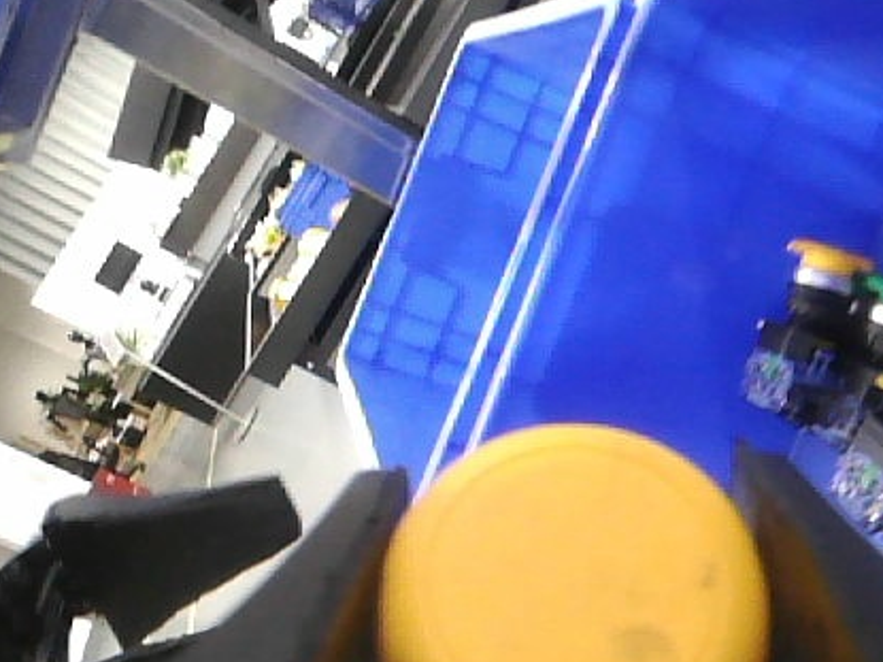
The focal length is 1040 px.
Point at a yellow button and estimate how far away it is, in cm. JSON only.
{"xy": [573, 603], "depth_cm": 9.6}
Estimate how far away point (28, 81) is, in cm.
83.3
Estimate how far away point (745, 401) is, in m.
0.517
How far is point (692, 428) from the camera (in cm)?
51.1
